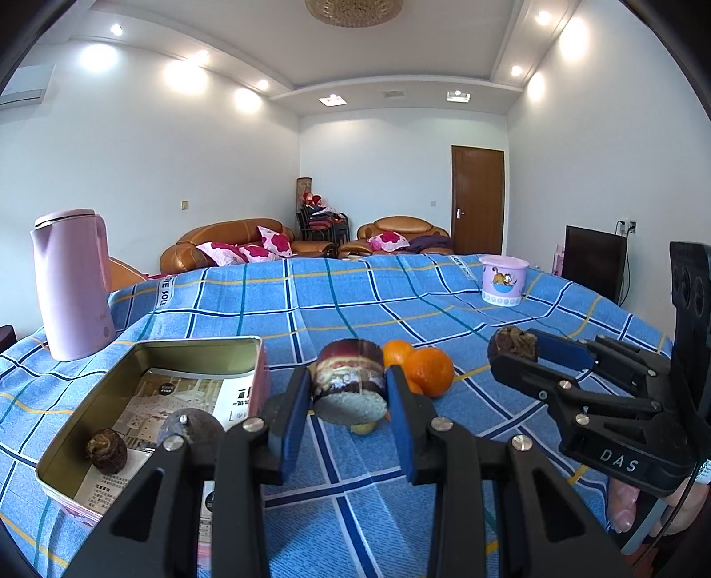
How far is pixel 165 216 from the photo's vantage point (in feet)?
6.896

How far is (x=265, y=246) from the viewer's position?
9.667 feet

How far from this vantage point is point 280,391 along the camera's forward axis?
0.243 metres

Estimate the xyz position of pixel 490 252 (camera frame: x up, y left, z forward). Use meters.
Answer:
(0.850, -2.344, 3.954)

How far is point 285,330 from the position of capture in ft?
1.209

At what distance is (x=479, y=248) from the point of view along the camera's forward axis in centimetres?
398.3

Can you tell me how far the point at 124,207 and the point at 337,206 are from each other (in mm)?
3354

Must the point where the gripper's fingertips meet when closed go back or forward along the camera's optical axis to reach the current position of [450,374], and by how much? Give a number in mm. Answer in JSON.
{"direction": "forward", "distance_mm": 94}

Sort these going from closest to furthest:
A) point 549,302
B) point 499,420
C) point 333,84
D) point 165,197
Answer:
point 499,420
point 549,302
point 165,197
point 333,84

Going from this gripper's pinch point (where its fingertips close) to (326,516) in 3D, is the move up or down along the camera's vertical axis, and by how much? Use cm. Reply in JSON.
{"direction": "down", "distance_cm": 8.9}

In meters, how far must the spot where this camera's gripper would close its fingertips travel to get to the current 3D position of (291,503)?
0.094

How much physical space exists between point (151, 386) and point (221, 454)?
236 millimetres

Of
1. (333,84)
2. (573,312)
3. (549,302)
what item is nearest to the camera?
(573,312)

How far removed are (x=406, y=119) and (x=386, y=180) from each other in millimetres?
1177

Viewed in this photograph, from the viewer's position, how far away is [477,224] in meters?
3.898

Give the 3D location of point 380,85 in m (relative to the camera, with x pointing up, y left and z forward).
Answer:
(3.063, -0.463, 2.870)

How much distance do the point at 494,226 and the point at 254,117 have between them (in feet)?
13.222

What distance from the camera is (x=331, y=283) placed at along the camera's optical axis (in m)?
0.489

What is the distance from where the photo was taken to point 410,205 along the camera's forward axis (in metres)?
4.075

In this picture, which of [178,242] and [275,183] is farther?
[275,183]

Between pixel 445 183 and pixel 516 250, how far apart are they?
152.4cm

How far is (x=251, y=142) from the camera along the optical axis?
3095 mm

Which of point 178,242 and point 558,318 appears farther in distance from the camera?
point 178,242

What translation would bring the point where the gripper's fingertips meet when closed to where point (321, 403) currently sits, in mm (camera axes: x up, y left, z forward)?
(-6, 10, -23)

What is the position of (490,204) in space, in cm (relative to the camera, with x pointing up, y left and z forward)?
(161.1, -230.3, 373.7)

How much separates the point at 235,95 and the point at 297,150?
1809mm

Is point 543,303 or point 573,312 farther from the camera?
point 543,303
